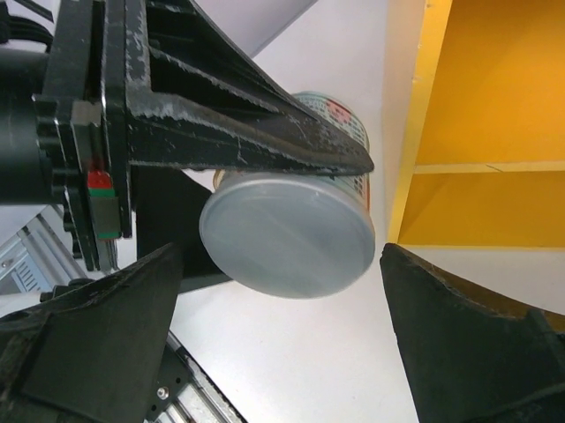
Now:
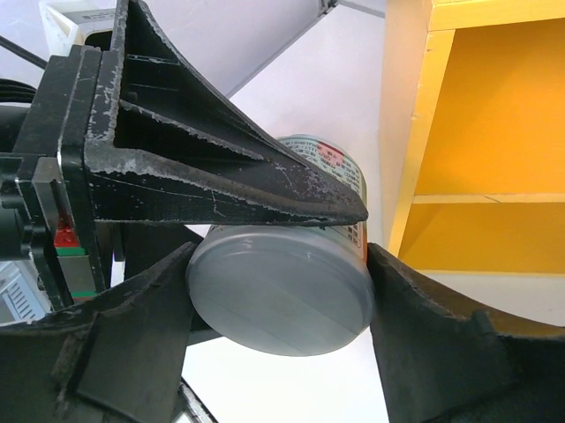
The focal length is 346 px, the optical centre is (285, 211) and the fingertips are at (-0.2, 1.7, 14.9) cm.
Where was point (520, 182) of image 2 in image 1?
[523, 150]
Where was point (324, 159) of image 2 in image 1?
[332, 116]
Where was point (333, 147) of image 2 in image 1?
[340, 105]
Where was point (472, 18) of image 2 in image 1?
out of view
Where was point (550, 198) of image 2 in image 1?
[553, 166]
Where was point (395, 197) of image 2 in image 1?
[396, 168]
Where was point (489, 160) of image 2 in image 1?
[491, 129]
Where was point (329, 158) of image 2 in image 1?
[337, 115]
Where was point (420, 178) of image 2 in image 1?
[421, 147]
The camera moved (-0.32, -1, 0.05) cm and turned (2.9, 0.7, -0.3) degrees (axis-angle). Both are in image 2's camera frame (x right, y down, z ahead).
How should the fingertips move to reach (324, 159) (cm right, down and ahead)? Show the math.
Match in image 1: (332, 116)
Lens distortion: small
Corrected for the turn = (332, 116) rotated by (-2.9, -0.7, 0.3) degrees = (328, 135)
Shift in y = 135 − 159 = -24 px
Pixels from centre = 135 − 211 = -76 px
Depth = (focal length × move down − pixels from centre × move ahead) ÷ shift = (346 × (-1) − (-76) × 0.05) ÷ (-24) = (-346 − (-3.8)) ÷ (-24) = -342.2 ÷ (-24) = 14.3 cm
Right of the camera = (x − centre x) × depth ÷ focal length = (324 − 285) × 14.3 ÷ 346 = 1.6 cm
Down from the camera = (y − centre y) × depth ÷ focal length = (159 − 211) × 14.3 ÷ 346 = -2.1 cm
From the fingertips = (right, down, depth) − fingertips = (1.6, -2.1, 14.3) − (-0.2, 1.7, 14.9) = (1.8, -3.8, -0.6) cm
Would the fingertips close on that exact spot? no
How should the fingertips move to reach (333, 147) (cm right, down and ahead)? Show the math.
Match in image 1: (340, 105)
Lens distortion: small
Corrected for the turn = (340, 105) rotated by (-2.9, -0.7, 0.3) degrees = (335, 124)
Shift in y = 124 − 147 = -23 px
Pixels from centre = 124 − 211 = -87 px
Depth = (focal length × move down − pixels from centre × move ahead) ÷ shift = (346 × (-1) − (-87) × 0.05) ÷ (-23) = (-346 − (-4.35)) ÷ (-23) = -341.65 ÷ (-23) = 14.9 cm
Right of the camera = (x − centre x) × depth ÷ focal length = (333 − 285) × 14.9 ÷ 346 = 2.1 cm
Down from the camera = (y − centre y) × depth ÷ focal length = (147 − 211) × 14.9 ÷ 346 = -2.8 cm
From the fingertips = (right, down, depth) − fingertips = (2.1, -2.8, 14.9) − (-0.2, 1.7, 14.9) = (2.3, -4.5, 0.0) cm
Would the fingertips close on that exact spot? no
